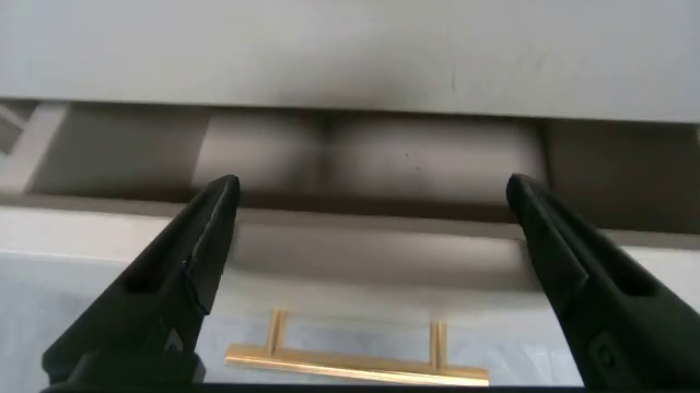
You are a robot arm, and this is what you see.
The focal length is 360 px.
The camera sees point (517, 366) at a depth of 58.8 cm.
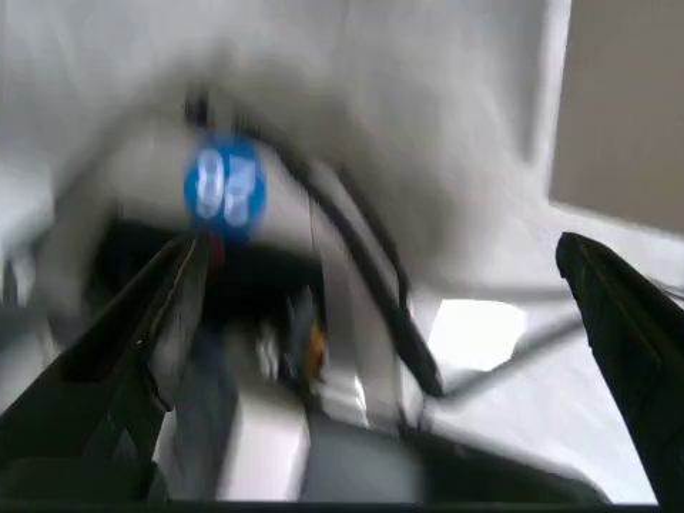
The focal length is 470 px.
The camera sees point (398, 116) at a depth of 74.3 cm.
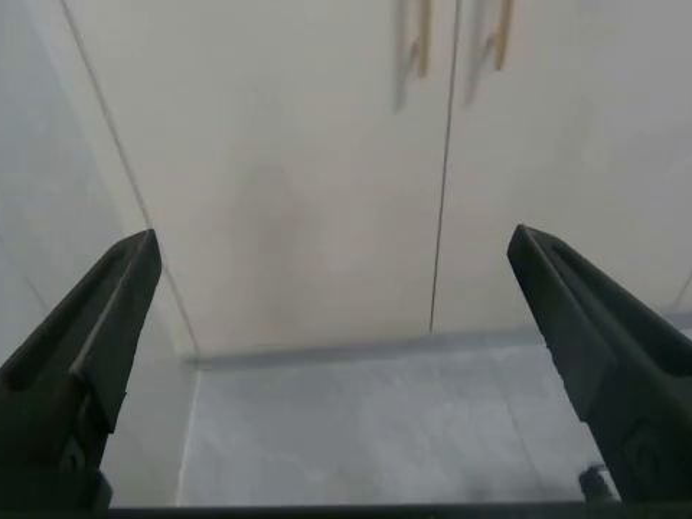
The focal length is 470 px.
The camera sees point (268, 153) at a depth of 58.1 cm.
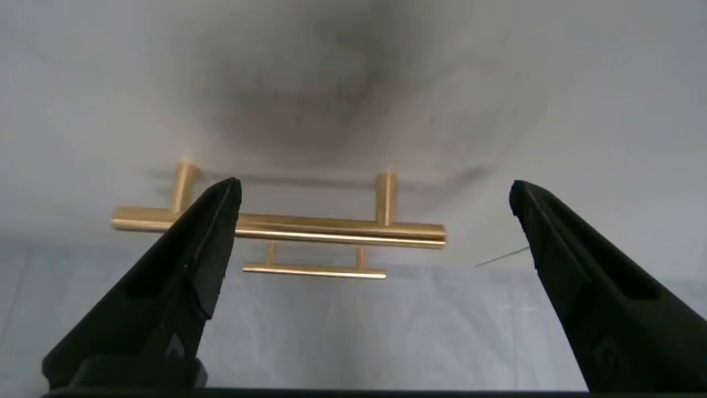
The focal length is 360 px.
The camera sees point (91, 257) at a depth of 59.5 cm.
